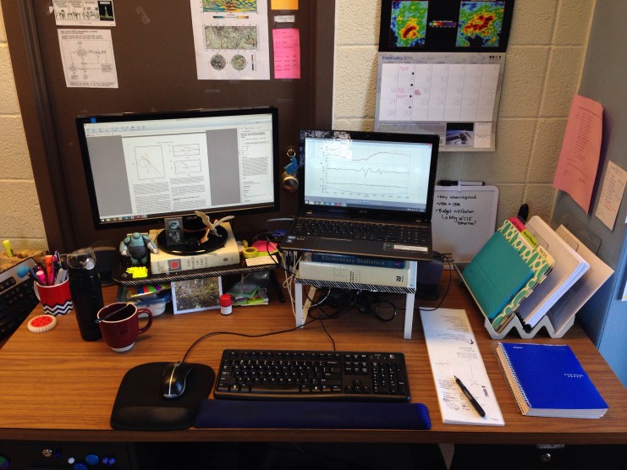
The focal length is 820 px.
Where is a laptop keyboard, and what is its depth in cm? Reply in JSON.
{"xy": [361, 231], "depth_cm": 209.8}
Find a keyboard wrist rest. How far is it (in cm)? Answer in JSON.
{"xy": [310, 414], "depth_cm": 180.7}
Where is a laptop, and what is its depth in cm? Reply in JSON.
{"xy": [365, 194], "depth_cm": 215.1}
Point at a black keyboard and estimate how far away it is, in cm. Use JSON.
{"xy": [311, 376], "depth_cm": 189.1}
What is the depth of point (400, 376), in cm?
189.4
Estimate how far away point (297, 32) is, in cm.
222.4
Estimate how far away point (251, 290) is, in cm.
217.9
